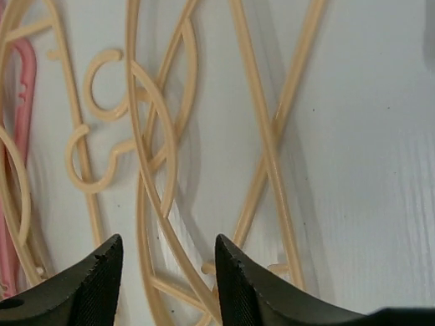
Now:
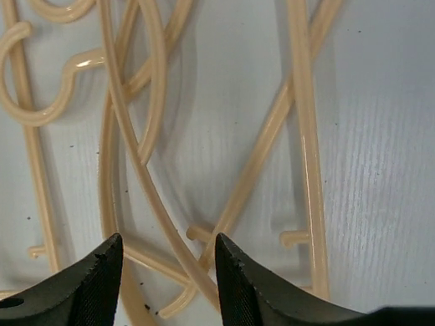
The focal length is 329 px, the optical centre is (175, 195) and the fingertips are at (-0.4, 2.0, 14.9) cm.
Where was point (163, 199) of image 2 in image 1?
[182, 241]
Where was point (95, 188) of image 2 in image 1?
[135, 235]
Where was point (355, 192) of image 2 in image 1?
[325, 230]
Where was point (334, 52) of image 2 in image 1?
[296, 128]
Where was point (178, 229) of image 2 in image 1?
[193, 264]
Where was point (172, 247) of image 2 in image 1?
[188, 278]
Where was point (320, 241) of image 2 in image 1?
[297, 271]
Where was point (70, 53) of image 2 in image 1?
[115, 140]
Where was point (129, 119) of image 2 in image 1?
[153, 185]
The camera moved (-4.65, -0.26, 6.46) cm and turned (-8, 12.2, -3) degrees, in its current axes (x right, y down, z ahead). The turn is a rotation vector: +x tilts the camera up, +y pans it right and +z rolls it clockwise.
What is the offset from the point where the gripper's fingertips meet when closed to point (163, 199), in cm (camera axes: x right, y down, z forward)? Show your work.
In image 1: (182, 241)
Lens distortion: small
Without the rotation = (182, 241) rotated by (8, -12.2, 3) degrees = (110, 193)
Shift in x = 110 - 163 = -53 px
Pixels from centre = 110 - 175 = -65 px
Depth = (focal length * move right - pixels from centre * move ahead) / shift = (329 * (-4.65) - (-65) * 6.46) / (-53) = (-1529.85 - (-419.9)) / (-53) = -1109.95 / (-53) = 20.9 cm
Right of the camera = (x - centre x) * depth / focal length = (163 - 175) * 20.9 / 329 = -0.8 cm
Down from the camera = (y - centre y) * depth / focal length = (199 - 195) * 20.9 / 329 = 0.3 cm
Offset = (right, down, depth) - fingertips = (-0.8, 0.3, 20.9) - (-0.4, 2.0, 14.9) = (-0.4, -1.7, 6.0) cm
Would closing now pinch that exact spot? no
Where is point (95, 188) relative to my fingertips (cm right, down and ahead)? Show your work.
In image 1: (135, 235)
Lens distortion: small
Without the rotation = (135, 235) rotated by (8, -12.2, 3) degrees = (60, 185)
Shift in x = 60 - 95 = -35 px
Pixels from centre = 60 - 175 = -115 px
Depth = (focal length * move right - pixels from centre * move ahead) / shift = (329 * (-4.65) - (-115) * 6.46) / (-35) = (-1529.85 - (-742.9)) / (-35) = -786.95 / (-35) = 22.5 cm
Right of the camera = (x - centre x) * depth / focal length = (95 - 175) * 22.5 / 329 = -5.5 cm
Down from the camera = (y - centre y) * depth / focal length = (188 - 195) * 22.5 / 329 = -0.5 cm
Offset = (right, down, depth) - fingertips = (-5.5, -0.5, 22.5) - (-0.4, 2.0, 14.9) = (-5.1, -2.5, 7.6) cm
Would closing now pinch that exact spot? no
